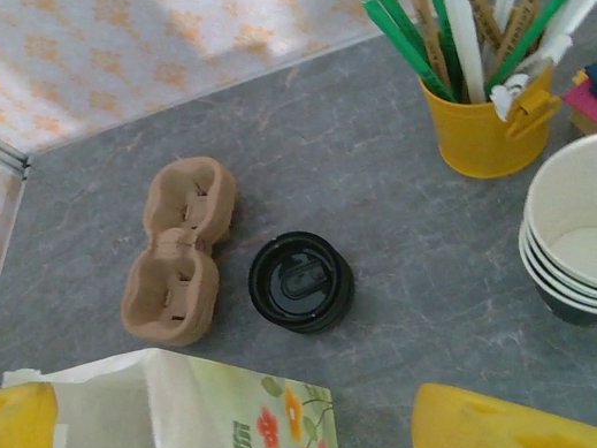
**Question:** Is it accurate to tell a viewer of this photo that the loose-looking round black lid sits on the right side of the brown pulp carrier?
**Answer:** Yes

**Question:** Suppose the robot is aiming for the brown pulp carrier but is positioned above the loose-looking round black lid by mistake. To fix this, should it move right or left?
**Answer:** Left

